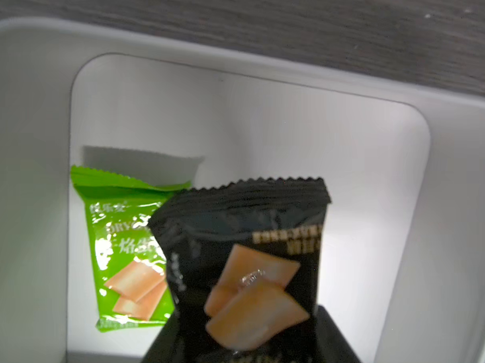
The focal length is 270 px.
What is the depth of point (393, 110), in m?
0.14
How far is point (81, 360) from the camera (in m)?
0.15
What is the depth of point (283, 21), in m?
0.13
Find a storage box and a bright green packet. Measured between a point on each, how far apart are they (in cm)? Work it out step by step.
Storage box: pixel (432, 163), depth ~ 14.3 cm
Bright green packet: pixel (122, 201), depth ~ 11.6 cm
Difference in the image plane ~ 15.5 cm
Depth difference = 14.3 - 11.6 = 2.7 cm
Total distance = sqrt(difference in the image plane**2 + depth difference**2) = sqrt(15.5**2 + 2.7**2) = 15.7 cm
